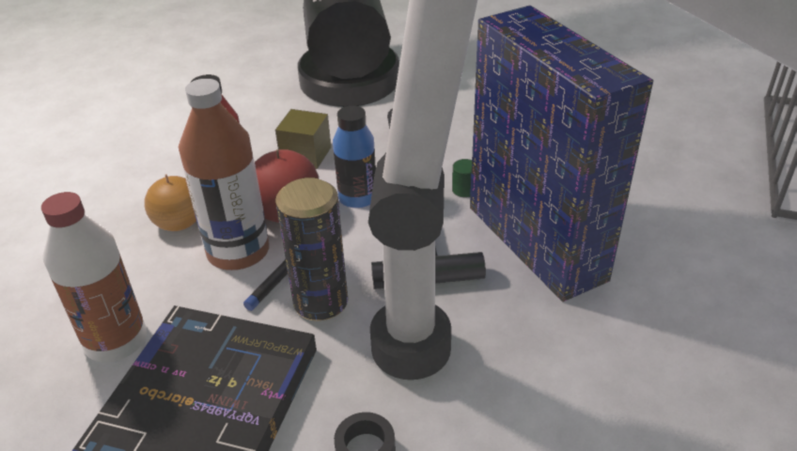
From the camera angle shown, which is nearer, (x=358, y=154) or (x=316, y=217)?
(x=316, y=217)

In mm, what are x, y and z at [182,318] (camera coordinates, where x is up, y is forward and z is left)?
(-85, 684, 197)

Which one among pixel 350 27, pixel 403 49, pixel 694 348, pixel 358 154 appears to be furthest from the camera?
pixel 350 27

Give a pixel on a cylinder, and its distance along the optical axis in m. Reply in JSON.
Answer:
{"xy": [461, 178], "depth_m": 0.827}

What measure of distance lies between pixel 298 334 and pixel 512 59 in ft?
1.010

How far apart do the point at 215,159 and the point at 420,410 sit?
28.7 cm

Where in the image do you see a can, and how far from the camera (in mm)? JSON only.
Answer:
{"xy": [313, 247], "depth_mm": 643}

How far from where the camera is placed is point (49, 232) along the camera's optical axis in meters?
0.603

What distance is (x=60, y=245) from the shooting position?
59.9cm

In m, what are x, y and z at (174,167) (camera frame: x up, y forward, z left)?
(0.070, 0.905, 0.271)

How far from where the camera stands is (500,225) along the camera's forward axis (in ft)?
2.553

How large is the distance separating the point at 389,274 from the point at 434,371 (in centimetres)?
10.9

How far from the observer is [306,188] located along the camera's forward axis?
0.644 m

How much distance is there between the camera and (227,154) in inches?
26.79

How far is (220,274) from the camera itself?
759 millimetres

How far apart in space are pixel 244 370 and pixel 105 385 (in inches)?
5.05

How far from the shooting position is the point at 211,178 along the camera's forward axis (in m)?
0.689

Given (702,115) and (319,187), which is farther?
(702,115)

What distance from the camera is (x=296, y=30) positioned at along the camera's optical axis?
3.884 feet
